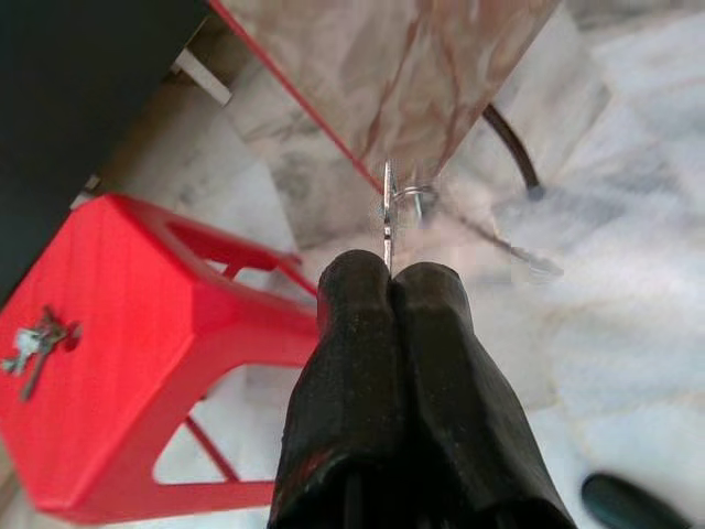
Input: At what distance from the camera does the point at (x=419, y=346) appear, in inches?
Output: Roughly 2.6 inches.
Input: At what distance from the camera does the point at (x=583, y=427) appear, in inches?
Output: Roughly 25.2 inches.
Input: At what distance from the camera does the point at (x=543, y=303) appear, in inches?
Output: Roughly 27.9 inches.
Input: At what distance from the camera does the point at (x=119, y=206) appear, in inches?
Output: Roughly 20.3 inches.
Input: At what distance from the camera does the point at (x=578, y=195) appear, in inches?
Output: Roughly 28.9 inches.
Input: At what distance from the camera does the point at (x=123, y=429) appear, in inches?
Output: Roughly 16.3 inches.
